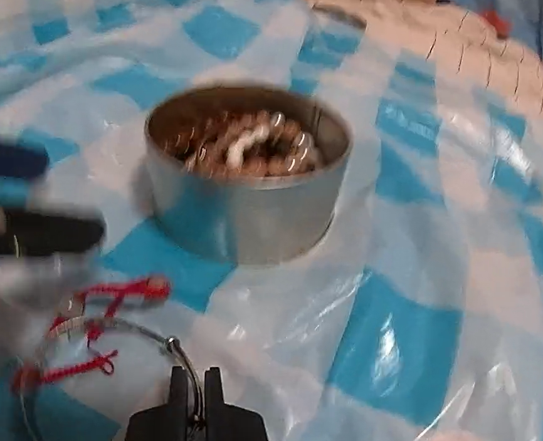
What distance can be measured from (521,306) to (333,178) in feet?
0.379

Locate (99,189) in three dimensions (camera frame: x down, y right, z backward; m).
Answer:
(-0.019, -0.091, -0.192)

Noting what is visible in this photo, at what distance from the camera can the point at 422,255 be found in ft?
0.577

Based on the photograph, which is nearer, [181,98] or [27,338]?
[27,338]

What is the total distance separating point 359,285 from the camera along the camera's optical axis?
157mm

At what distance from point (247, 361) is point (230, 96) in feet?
0.484

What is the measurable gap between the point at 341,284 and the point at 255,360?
0.049 metres

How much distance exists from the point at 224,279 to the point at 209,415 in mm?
77

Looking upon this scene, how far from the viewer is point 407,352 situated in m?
0.144

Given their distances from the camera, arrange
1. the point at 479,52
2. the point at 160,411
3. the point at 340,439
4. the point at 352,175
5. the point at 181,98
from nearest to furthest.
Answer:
the point at 160,411 < the point at 340,439 < the point at 181,98 < the point at 352,175 < the point at 479,52

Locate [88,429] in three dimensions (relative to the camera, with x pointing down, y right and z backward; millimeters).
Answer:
(66, -57, -100)

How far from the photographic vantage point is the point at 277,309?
0.498 feet

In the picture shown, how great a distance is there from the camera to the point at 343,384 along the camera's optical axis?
133mm

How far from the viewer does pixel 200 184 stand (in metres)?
0.149

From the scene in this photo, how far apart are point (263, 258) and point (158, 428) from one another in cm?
10.1

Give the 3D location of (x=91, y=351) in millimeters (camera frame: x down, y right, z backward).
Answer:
(48, -67, -126)

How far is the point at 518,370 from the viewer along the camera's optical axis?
0.138 metres

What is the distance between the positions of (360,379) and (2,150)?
17.1cm

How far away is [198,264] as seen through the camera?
0.555 ft

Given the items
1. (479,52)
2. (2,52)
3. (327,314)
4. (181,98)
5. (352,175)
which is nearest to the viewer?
(327,314)

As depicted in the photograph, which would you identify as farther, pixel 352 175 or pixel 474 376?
pixel 352 175

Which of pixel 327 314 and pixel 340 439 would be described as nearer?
pixel 340 439

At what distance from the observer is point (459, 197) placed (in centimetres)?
24.5
